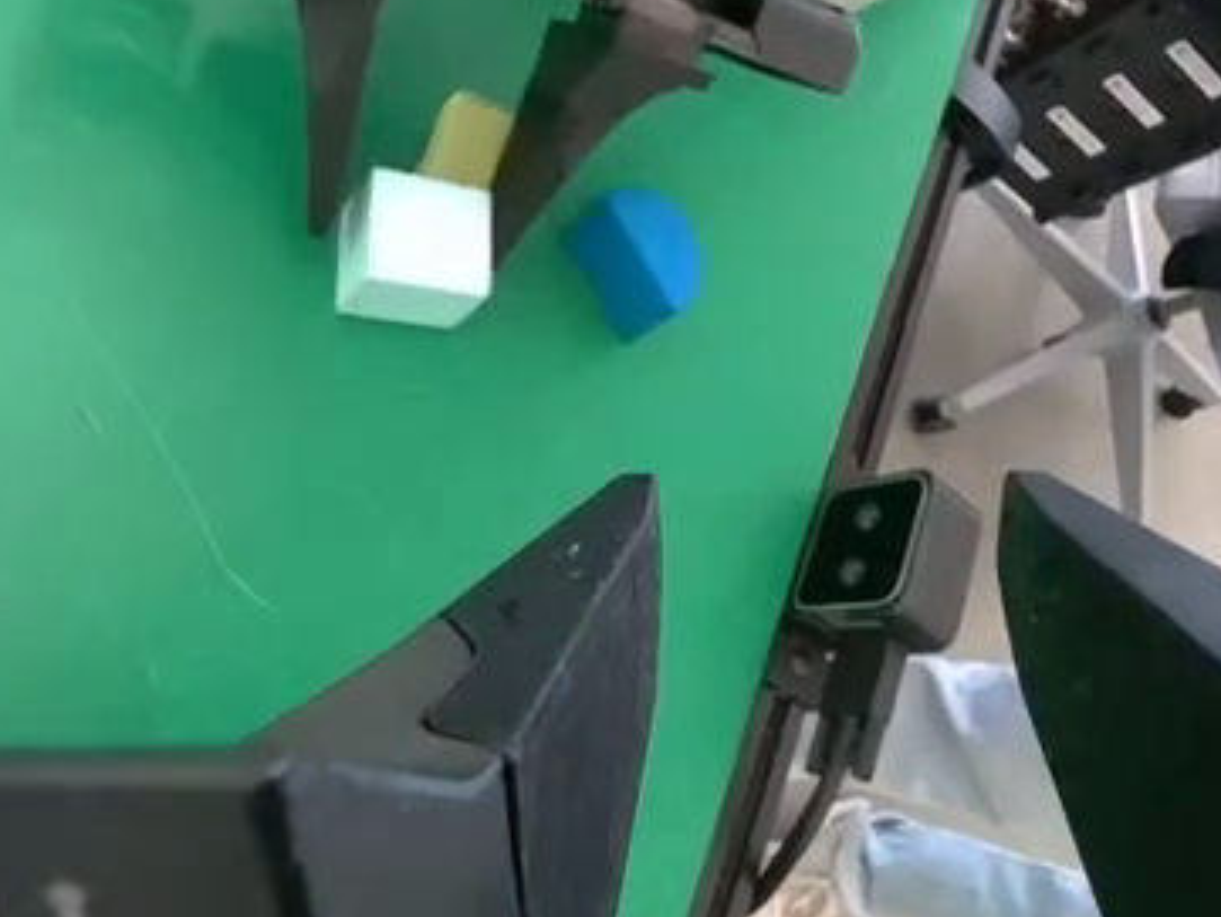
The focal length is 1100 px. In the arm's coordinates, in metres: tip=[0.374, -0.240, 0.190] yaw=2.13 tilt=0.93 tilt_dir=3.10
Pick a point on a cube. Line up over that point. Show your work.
Cube: pixel (417, 255)
Spot straight below the gripper: (282, 672)
Gap right in the picture ≈ 0.011 m
Gap up in the picture ≈ 0.096 m
Picture right, in the arm's axes = (cos(yaw), sin(yaw)) = (cos(2.13), sin(2.13)) = (-0.531, 0.848)
Picture up, in the arm's axes = (-sin(yaw), cos(yaw)) = (-0.848, -0.531)
Move = gap right × picture right + gap up × picture up = 0.011 × (-0.531, 0.848) + 0.096 × (-0.848, -0.531) = (-0.087, -0.042) m
Goal = tip + move = (0.374, -0.240) + (-0.087, -0.042) = (0.287, -0.282) m
Distance to move = √((-0.087)² + (-0.042)²) = 0.097 m
Lined up before the move (within 0.02 m)? 0.097 ≥ 0.02, so no
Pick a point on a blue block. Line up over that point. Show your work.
Blue block: pixel (627, 241)
Spot straight below the gripper: (282, 672)
Gap right in the picture ≈ 0.070 m
Gap up in the picture ≈ 0.117 m
Picture right, in the arm's axes = (cos(yaw), sin(yaw)) = (cos(2.13), sin(2.13)) = (-0.531, 0.848)
Picture up, in the arm's axes = (-sin(yaw), cos(yaw)) = (-0.848, -0.531)
Move = gap right × picture right + gap up × picture up = 0.070 × (-0.531, 0.848) + 0.117 × (-0.848, -0.531) = (-0.136, -0.003) m
Goal = tip + move = (0.374, -0.240) + (-0.136, -0.003) = (0.238, -0.243) m
Distance to move = √((-0.136)² + (-0.003)²) = 0.136 m
Lined up before the move (within 0.02 m)? 0.136 ≥ 0.02, so no
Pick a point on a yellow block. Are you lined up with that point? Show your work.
Yellow block: pixel (468, 137)
Spot straight below the gripper: (282, 672)
Gap right in the picture ≈ 0.020 m
Gap up in the picture ≈ 0.132 m
Picture right, in the arm's axes = (cos(yaw), sin(yaw)) = (cos(2.13), sin(2.13)) = (-0.531, 0.848)
Picture up, in the arm's axes = (-sin(yaw), cos(yaw)) = (-0.848, -0.531)
Move = gap right × picture right + gap up × picture up = 0.020 × (-0.531, 0.848) + 0.132 × (-0.848, -0.531) = (-0.123, -0.053) m
Goal = tip + move = (0.374, -0.240) + (-0.123, -0.053) = (0.251, -0.293) m
Distance to move = √((-0.123)² + (-0.053)²) = 0.134 m
Lined up (within 0.02 m)? 0.134 ≥ 0.02, so no
